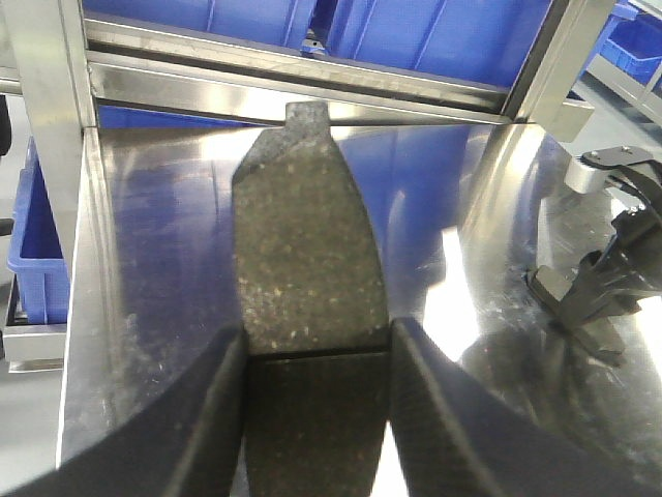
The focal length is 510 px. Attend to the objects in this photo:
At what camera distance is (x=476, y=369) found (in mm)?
406

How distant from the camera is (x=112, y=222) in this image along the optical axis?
462 millimetres

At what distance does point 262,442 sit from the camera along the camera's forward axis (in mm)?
117

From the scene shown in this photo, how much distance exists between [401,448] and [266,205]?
0.187 ft

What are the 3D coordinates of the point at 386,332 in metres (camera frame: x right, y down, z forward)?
(0.015, 0.023, 0.112)

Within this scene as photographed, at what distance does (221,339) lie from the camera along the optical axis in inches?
4.26

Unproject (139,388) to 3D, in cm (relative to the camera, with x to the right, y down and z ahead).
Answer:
(-12.2, 11.0, 34.7)

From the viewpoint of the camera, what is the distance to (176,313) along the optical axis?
39.8 centimetres

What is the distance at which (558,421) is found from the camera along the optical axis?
38.4 centimetres

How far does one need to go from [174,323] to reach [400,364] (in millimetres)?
318

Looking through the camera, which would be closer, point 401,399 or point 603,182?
point 401,399

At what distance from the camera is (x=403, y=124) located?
703 mm

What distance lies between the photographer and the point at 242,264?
0.111m

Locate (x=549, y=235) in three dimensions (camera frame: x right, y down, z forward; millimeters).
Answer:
(249, 10, 555)

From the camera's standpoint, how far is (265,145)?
0.383 ft

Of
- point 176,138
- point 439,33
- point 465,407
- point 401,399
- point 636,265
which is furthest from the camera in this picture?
point 439,33

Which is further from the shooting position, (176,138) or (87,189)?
(176,138)

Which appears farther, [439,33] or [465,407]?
[439,33]

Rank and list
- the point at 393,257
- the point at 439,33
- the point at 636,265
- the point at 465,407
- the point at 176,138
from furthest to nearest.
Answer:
the point at 439,33, the point at 176,138, the point at 393,257, the point at 636,265, the point at 465,407

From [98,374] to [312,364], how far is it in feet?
0.955

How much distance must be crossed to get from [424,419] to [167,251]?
391 mm

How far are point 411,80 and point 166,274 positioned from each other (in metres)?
0.446
